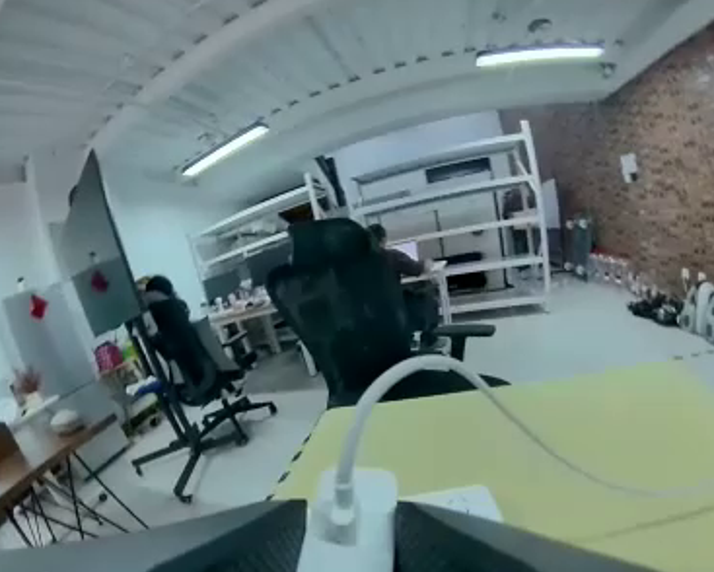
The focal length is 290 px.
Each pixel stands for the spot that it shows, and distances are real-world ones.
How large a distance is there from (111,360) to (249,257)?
188.9cm

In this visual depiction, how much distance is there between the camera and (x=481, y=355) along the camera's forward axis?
221.8 centimetres

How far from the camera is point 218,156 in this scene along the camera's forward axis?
122.50 inches

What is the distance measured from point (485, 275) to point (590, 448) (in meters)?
4.124

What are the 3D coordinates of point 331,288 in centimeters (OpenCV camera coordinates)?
(-8.5, 0.8, 98.9)

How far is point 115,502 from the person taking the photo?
118.4 cm

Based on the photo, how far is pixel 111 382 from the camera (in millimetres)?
1944

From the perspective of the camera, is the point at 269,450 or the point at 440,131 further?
the point at 440,131

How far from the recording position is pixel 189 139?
3.256 metres

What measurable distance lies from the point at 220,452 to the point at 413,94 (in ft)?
13.406

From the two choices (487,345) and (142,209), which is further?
(142,209)

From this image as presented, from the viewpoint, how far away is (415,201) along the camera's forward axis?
3.163m

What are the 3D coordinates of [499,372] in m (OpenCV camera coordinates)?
(1.011, 0.576, 1.889)

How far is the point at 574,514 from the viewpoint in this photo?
0.577 ft

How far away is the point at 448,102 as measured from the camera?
325.9cm

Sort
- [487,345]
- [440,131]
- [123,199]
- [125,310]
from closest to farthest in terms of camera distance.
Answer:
[125,310], [487,345], [123,199], [440,131]

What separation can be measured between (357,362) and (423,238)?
2.432m

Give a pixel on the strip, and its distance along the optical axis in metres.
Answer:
(469, 500), 0.200 metres
